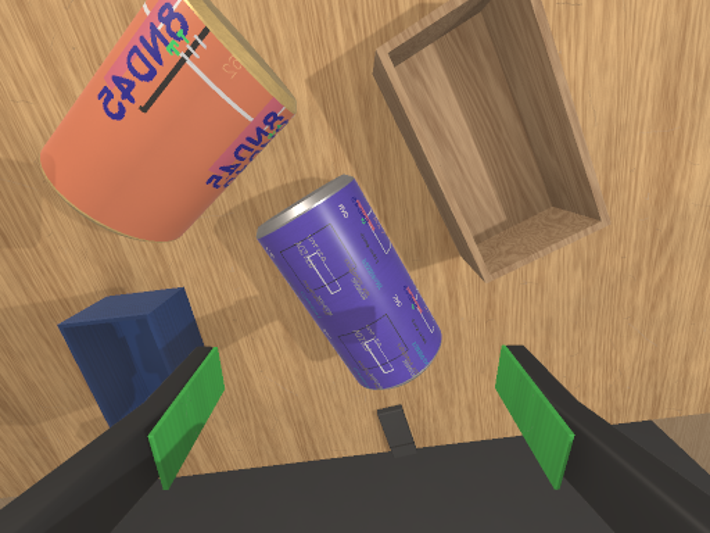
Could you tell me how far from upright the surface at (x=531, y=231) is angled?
Approx. 0 degrees.
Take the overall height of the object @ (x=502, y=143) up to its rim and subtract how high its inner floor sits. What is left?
Approx. 4.7 cm.
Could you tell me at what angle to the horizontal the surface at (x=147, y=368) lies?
Approx. 1 degree.
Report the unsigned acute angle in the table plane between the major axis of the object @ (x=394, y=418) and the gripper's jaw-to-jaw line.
Approx. 73 degrees.
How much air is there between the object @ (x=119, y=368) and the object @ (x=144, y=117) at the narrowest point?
Approx. 5.0 cm.
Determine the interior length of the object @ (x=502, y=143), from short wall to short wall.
Approx. 12.3 cm.
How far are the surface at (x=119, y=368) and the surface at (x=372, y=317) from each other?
Approx. 21.1 cm.
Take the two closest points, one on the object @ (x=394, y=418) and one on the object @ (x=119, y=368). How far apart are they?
Approx. 13.7 cm.
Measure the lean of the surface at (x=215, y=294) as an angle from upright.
Approx. 90 degrees.
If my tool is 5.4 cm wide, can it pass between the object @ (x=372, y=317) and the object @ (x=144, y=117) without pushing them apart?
No.
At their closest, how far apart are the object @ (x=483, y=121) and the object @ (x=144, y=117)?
Approx. 4.5 cm.
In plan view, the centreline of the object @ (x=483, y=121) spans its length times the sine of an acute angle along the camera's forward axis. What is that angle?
Approx. 60 degrees.
